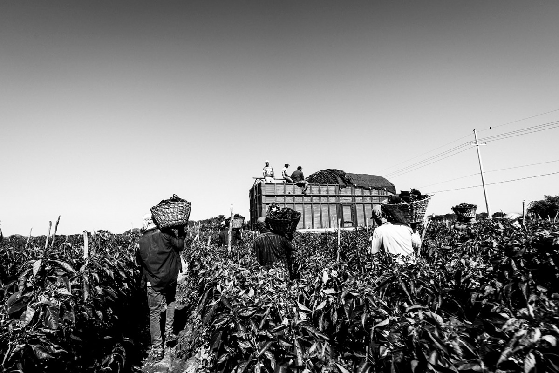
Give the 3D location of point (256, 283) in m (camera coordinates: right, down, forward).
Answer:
(-0.19, 0.82, 2.34)

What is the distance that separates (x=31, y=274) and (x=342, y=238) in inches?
304

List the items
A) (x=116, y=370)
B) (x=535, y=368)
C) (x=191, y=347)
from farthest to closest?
(x=191, y=347), (x=116, y=370), (x=535, y=368)

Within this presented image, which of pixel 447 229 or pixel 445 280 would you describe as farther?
pixel 447 229

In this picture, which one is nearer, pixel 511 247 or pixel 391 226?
pixel 511 247

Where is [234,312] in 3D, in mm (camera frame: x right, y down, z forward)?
(-296, 818, 1811)

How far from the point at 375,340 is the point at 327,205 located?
956 cm

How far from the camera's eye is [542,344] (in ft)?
3.07

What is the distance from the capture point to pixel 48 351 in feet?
5.63

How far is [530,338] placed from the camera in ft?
3.07

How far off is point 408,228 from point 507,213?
25.9 feet

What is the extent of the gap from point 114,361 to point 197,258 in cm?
392

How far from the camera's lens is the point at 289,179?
10938 millimetres

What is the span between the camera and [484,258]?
2.46 meters

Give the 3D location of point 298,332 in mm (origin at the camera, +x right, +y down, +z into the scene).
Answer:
(111, 863, 1642)

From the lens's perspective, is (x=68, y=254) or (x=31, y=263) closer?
(x=31, y=263)

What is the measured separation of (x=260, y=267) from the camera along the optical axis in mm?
2934

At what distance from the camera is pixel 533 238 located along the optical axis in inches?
68.8

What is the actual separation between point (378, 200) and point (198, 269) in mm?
8873

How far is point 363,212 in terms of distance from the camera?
11680 mm

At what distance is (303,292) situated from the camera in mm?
2176

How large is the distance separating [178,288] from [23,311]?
6.72 m

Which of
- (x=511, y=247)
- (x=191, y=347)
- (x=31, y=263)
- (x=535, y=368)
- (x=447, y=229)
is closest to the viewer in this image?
(x=535, y=368)
